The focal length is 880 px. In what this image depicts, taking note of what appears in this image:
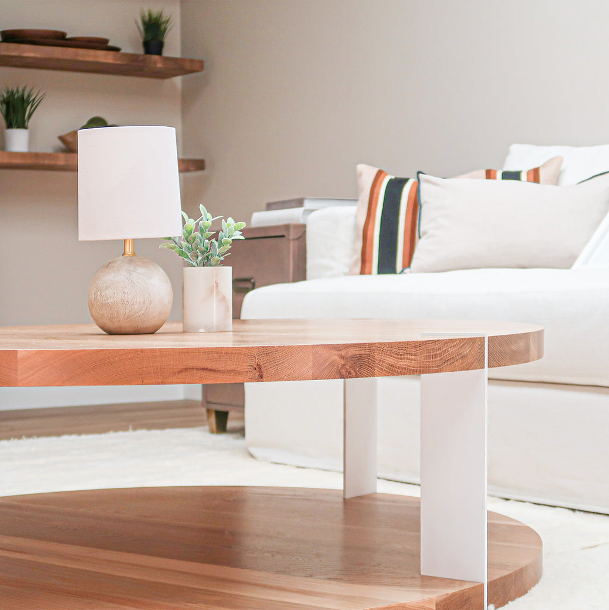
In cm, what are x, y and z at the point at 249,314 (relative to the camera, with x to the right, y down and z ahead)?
(-15, 3, 248)

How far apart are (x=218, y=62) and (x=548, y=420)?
10.1 ft

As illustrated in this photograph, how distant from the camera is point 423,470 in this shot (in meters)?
1.15

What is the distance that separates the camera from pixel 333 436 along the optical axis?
2211 millimetres

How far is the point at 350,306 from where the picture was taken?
218cm

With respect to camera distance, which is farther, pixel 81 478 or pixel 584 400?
pixel 81 478

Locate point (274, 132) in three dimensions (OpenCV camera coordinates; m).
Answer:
(-0.14, -0.78, 3.98)

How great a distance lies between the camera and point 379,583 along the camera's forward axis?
1.11 m

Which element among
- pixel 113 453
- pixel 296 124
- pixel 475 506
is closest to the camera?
pixel 475 506

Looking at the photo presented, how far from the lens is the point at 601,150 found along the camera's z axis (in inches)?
95.5

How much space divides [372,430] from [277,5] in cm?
276

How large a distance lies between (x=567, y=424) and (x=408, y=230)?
3.37 ft

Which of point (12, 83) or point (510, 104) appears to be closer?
point (510, 104)

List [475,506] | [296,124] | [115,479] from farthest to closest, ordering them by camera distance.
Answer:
[296,124]
[115,479]
[475,506]

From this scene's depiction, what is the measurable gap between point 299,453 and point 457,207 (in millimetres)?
790

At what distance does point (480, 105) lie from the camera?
3025mm

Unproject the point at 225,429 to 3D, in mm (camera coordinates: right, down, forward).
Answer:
(-269, 425, 3014)

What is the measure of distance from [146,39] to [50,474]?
270cm

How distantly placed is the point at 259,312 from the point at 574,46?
1283 millimetres

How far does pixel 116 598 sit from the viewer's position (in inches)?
41.1

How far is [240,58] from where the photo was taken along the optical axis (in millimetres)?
4195

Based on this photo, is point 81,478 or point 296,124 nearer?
point 81,478

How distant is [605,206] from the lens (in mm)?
2227
